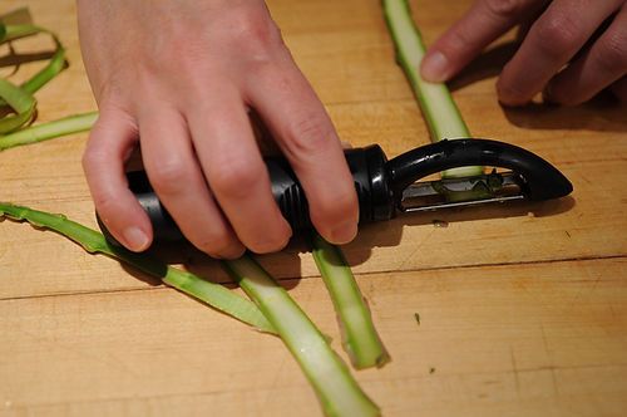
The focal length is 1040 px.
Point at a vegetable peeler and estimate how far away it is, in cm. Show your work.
Location: (400, 184)
Endpoints: (103, 225), (558, 172)
Span in pixels = sqrt((558 - 103)^2 + (225 - 172)^2) = 458 px
Physical span: about 17.9 cm
Depth = focal length * physical span / span in pixels = 1040 * 17.9 / 458 = 40.6 cm
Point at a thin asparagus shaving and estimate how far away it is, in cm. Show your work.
Location: (349, 307)
Endpoints: (317, 234), (374, 366)
Span in pixels = sqrt((374 - 317)^2 + (366 - 234)^2) = 144 px
Physical span: about 5.5 cm
Depth = focal length * physical span / span in pixels = 1040 * 5.5 / 144 = 39.7 cm
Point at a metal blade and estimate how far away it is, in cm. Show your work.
Location: (462, 192)
Endpoints: (400, 201), (523, 184)
Span in pixels = sqrt((523 - 400)^2 + (201 - 184)^2) = 124 px
Physical span: about 5.1 cm
Depth = focal length * physical span / span in pixels = 1040 * 5.1 / 124 = 42.8 cm
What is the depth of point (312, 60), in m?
0.506
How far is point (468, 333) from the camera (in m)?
0.391
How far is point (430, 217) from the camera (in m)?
0.430
